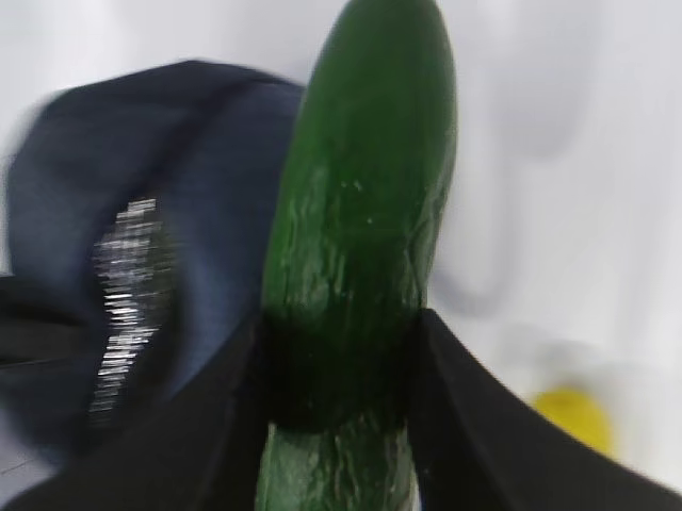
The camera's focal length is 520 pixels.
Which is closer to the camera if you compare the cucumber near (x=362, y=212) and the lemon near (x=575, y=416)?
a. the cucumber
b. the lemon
a
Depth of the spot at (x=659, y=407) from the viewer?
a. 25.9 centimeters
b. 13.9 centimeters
a
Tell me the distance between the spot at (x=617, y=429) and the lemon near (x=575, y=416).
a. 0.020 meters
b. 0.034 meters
a
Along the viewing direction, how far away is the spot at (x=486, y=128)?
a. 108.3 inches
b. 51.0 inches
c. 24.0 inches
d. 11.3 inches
d
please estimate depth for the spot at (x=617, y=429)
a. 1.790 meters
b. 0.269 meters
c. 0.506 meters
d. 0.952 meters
b
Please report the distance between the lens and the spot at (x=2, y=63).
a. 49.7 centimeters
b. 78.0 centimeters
a
